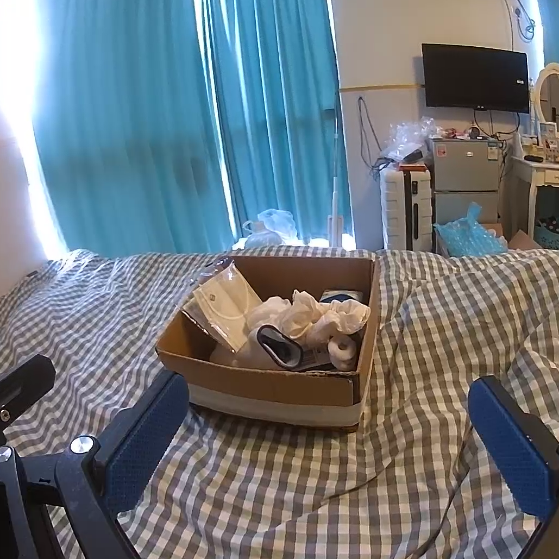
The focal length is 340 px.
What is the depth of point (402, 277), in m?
0.559
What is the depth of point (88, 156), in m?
1.098
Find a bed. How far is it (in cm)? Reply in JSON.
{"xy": [466, 358], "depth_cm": 37.9}
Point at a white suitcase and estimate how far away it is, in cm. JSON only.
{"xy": [403, 208], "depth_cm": 183.3}
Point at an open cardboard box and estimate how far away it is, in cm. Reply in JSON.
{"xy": [271, 391], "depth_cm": 30.4}
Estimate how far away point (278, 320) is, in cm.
36.3
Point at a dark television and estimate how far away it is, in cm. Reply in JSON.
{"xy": [475, 75], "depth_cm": 168.6}
